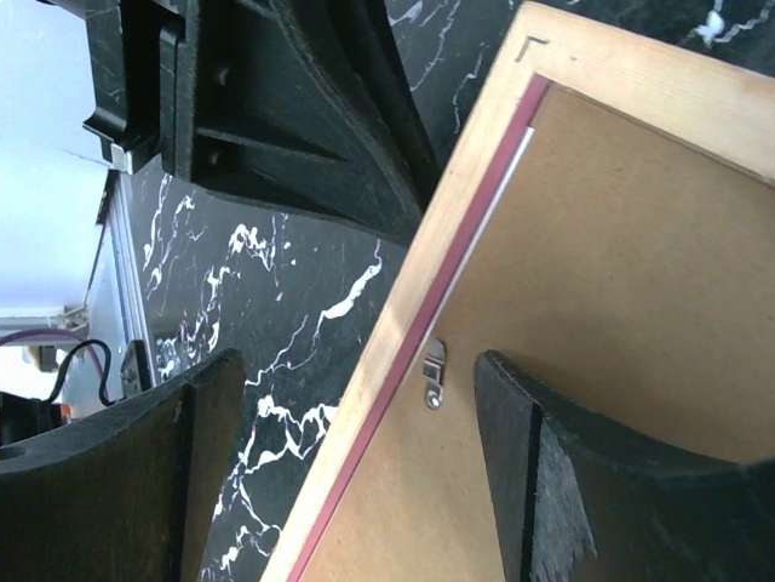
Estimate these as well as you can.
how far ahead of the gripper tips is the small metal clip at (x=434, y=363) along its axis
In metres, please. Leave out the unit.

0.011

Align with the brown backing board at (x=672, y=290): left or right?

right

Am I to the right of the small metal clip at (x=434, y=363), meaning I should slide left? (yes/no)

no

